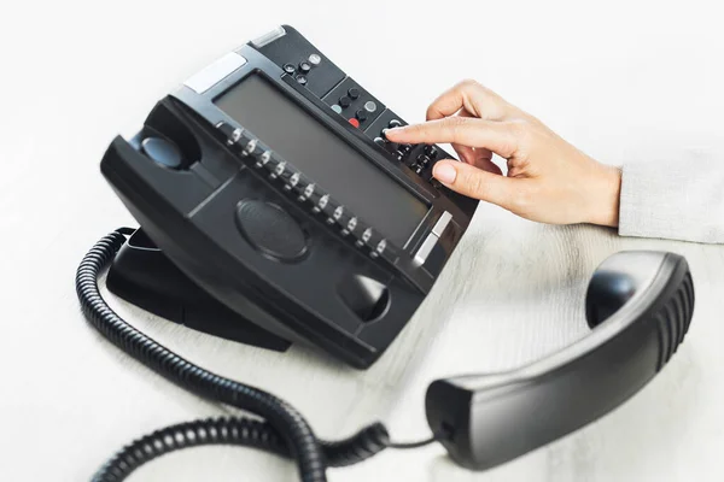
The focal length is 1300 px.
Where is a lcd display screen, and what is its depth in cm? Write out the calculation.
Position in the image: (323, 158)
Opposite edges: (232, 88), (415, 225)
Span in the image = √((415 - 232)² + (225 - 88)²) = 229 px
True span ≈ 16.1 cm
Distance = focal length × true span / span in the image = 1300 × 16.1 / 229 = 91.4 cm
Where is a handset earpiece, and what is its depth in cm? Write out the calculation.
Position in the image: (574, 371)
Opposite edges: (449, 453), (690, 280)
Span in the image = √((690 - 449)² + (453 - 280)²) = 297 px
True span ≈ 17.6 cm
Distance = focal length × true span / span in the image = 1300 × 17.6 / 297 = 77.0 cm
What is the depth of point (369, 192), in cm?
91.6
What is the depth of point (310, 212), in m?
0.866
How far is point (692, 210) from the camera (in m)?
1.015
